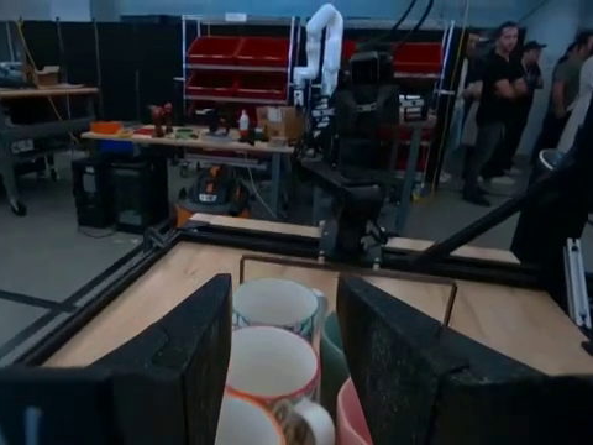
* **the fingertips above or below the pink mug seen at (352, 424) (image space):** Above
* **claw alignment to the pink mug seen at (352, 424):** Right: 5.4 centimeters; down: 15.7 centimeters
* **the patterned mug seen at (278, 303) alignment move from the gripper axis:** Right: 1.2 centimeters; down: 14.5 centimeters
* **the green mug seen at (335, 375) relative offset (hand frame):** Right: 5.6 centimeters; down: 17.5 centimeters; forward: 17.4 centimeters
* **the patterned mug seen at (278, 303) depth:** 38.5 centimeters
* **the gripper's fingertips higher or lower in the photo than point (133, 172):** Lower
